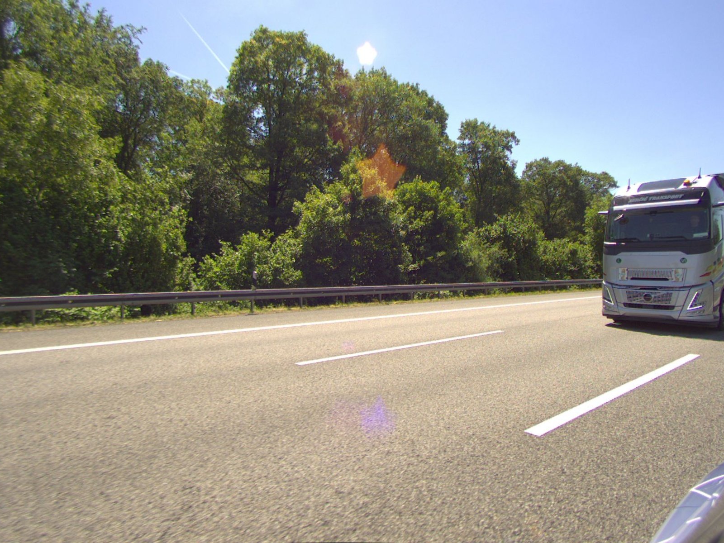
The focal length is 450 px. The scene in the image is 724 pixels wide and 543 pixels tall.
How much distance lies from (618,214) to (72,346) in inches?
527

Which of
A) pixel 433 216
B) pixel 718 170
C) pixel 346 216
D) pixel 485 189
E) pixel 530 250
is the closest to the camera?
pixel 718 170

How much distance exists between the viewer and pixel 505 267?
3198cm

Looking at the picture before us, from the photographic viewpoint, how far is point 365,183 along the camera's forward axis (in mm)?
23560

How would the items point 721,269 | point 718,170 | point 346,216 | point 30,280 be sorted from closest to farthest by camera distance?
1. point 721,269
2. point 718,170
3. point 30,280
4. point 346,216

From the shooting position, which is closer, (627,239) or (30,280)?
(627,239)

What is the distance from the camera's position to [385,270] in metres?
23.8

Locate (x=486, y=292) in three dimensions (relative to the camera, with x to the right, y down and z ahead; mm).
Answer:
(6540, 1083, 24022)

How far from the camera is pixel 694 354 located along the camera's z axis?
8233 mm

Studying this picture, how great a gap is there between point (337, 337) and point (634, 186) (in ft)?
30.1

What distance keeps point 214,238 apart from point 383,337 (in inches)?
1144

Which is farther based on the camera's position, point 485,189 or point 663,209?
point 485,189

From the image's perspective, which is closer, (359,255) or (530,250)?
(359,255)

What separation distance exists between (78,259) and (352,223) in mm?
12693

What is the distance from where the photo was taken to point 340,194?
2468 cm

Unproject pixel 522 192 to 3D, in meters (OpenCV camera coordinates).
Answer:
(24.34, -11.49, 68.94)

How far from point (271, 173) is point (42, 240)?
24.1 metres

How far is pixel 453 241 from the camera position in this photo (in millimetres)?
28374

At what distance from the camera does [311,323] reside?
37.6ft

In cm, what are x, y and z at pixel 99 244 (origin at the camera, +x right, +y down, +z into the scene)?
(-869, -87, 1453)

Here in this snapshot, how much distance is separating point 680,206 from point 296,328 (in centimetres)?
989

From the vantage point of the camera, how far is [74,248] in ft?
46.2

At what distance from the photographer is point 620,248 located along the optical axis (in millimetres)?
12102
